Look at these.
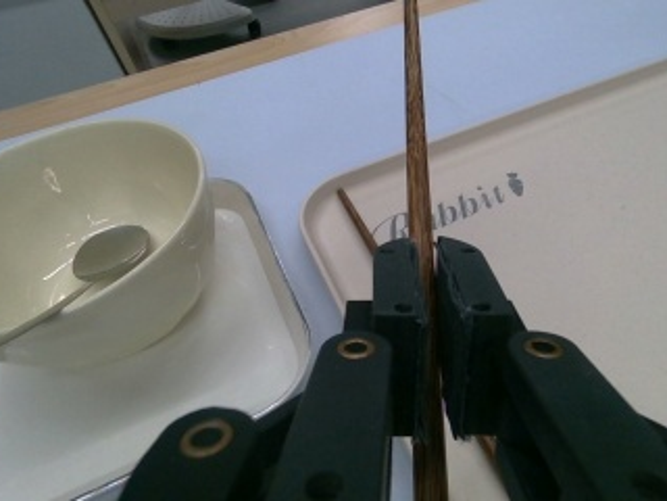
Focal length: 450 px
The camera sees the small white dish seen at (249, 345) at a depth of 21.2 cm.
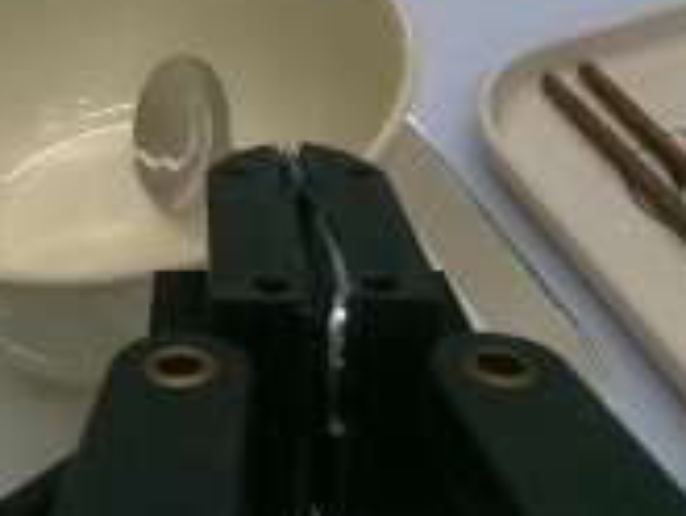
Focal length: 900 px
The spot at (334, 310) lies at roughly 8.3 cm from the camera.
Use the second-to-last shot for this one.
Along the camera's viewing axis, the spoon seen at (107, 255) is 23.4 cm out.
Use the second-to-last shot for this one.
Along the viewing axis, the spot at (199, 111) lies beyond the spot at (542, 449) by 29.3 cm.
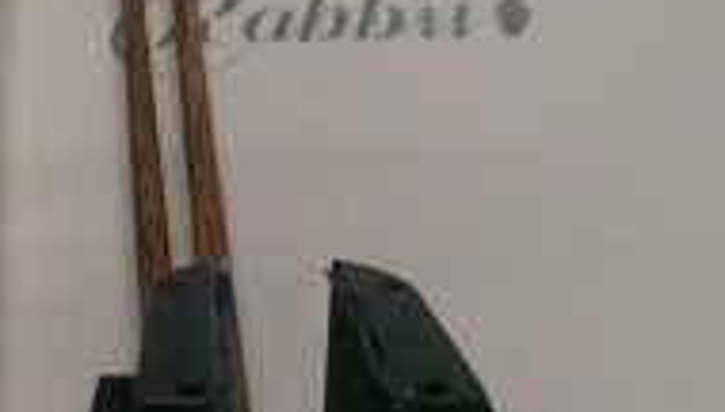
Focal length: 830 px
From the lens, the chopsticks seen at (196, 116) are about 16.6 cm away.
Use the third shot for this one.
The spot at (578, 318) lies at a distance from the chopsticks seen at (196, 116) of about 8.1 cm.
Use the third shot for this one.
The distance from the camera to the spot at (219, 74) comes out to 17.8 cm.
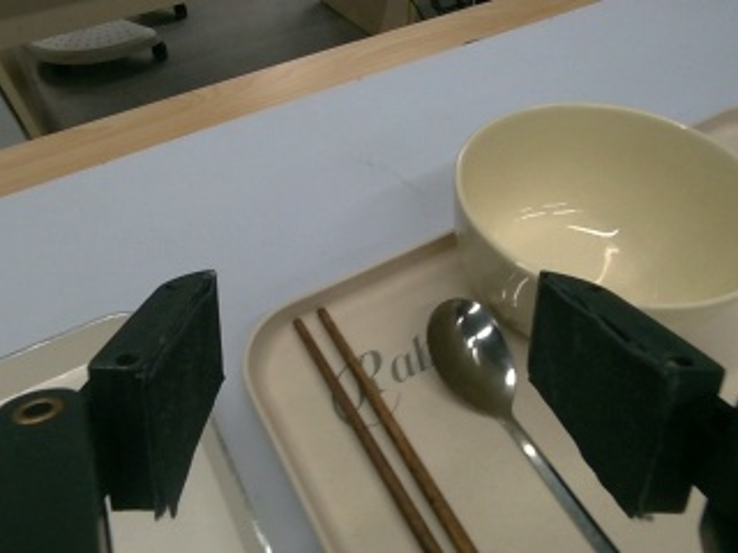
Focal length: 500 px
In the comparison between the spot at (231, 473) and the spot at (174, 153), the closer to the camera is the spot at (231, 473).
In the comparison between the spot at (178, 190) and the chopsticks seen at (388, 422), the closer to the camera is the chopsticks seen at (388, 422).
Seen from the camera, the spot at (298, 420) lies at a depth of 20.4 cm.
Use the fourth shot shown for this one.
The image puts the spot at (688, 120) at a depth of 35.5 cm.
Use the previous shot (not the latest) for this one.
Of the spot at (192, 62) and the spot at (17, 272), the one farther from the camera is the spot at (192, 62).
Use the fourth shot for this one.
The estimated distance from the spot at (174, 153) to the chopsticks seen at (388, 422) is 23.2 cm.
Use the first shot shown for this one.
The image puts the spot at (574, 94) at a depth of 28.8 cm.
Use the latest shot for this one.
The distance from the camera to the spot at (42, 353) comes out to 20.4 cm.
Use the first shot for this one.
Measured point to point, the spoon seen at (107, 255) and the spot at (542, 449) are 22.6 cm apart.
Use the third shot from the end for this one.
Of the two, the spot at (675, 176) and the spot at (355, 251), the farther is the spot at (675, 176).
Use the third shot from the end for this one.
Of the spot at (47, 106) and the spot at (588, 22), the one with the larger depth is the spot at (588, 22).
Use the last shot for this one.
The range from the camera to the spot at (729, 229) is 21.4 cm.
